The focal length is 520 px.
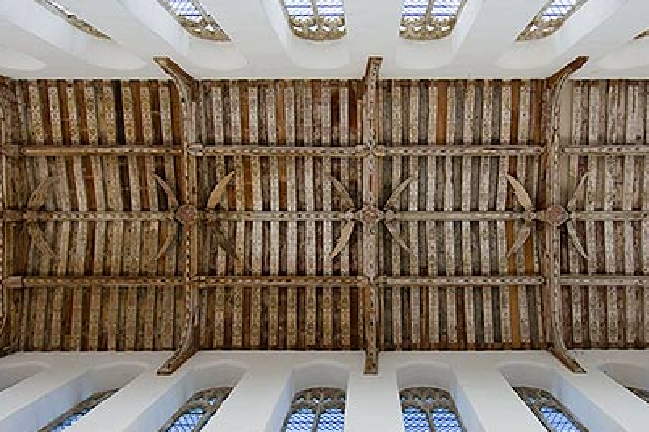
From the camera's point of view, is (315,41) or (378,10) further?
(315,41)

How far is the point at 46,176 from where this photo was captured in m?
9.87

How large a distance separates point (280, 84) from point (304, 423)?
545cm

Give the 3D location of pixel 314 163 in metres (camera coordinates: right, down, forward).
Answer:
(-0.16, -0.93, 9.36)

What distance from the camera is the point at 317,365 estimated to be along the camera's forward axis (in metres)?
8.55

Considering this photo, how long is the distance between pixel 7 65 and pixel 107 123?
1656 millimetres

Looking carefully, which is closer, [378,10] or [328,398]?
[378,10]

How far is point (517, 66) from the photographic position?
7.75 meters

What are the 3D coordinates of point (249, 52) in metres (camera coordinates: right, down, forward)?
(-1.02, -2.28, 7.43)

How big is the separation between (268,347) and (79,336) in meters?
3.38

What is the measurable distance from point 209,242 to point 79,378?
115 inches

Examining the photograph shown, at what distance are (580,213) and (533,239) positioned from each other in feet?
2.99

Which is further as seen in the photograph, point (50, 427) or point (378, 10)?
point (50, 427)

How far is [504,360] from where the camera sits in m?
8.36

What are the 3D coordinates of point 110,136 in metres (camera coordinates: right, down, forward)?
(-3.71, -1.40, 9.58)

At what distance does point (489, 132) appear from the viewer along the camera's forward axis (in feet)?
29.1

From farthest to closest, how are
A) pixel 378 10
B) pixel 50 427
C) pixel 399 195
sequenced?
pixel 399 195 > pixel 50 427 > pixel 378 10

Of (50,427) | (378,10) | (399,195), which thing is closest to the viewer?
(378,10)

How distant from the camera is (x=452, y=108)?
8.81 meters

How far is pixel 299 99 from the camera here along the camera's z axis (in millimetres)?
9100

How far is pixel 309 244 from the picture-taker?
947 cm

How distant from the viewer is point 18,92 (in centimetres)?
938

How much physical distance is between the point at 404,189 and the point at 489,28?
11.2ft
